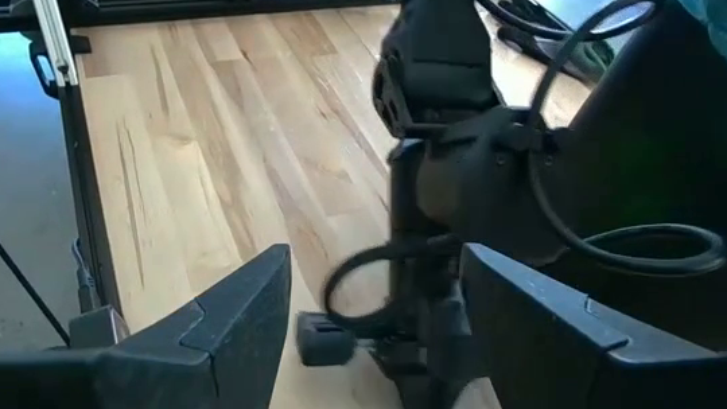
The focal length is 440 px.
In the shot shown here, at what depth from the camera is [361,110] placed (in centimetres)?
51.8

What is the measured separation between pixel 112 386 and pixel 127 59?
54.7cm

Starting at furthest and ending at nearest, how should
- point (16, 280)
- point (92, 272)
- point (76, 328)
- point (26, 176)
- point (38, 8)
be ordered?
point (26, 176) > point (16, 280) > point (38, 8) > point (92, 272) > point (76, 328)

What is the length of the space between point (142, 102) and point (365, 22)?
0.351 metres

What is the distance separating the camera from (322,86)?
530mm

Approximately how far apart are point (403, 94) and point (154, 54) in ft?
1.210

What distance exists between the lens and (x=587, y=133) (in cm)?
31.8

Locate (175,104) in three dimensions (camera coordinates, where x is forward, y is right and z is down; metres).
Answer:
(0.458, -0.204, -0.109)

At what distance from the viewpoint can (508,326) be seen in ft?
0.276

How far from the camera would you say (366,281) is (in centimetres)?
38.2

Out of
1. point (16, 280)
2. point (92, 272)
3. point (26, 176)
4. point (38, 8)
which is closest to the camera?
point (92, 272)

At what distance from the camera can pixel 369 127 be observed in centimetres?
50.4

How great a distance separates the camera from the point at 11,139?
4.041ft

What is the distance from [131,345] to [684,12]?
0.996 feet

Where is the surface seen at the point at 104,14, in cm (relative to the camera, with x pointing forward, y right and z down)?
(50.2, -31.5, -23.2)

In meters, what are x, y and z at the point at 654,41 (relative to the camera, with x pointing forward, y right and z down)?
(0.261, 0.172, -0.097)

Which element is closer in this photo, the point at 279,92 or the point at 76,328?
the point at 76,328

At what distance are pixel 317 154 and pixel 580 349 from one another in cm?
41.1

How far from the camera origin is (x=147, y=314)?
1.056 feet

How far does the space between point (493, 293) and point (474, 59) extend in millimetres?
230

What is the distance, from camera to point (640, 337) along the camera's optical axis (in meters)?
0.064

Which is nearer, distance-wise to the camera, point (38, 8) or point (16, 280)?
point (38, 8)
